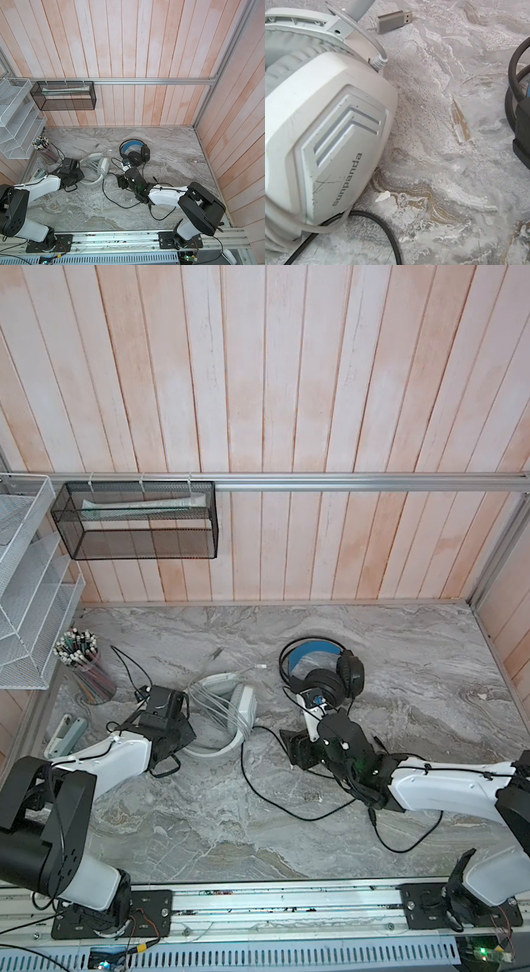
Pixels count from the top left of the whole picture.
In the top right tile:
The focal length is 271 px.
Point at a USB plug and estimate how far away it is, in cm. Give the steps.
Pixel: (395, 20)
Edge pixels: (377, 25), (412, 17)
Apparent span = sqrt((412 - 377)**2 + (25 - 17)**2) = 36 px
Actual span ~ 4.6 cm
Distance = focal length * actual span / apparent span = 271 * 4.6 / 36 = 34.6 cm
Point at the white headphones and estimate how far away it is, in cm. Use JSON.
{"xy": [320, 128], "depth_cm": 14.3}
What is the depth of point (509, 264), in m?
0.180
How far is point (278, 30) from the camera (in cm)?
18.5
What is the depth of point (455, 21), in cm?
32.6
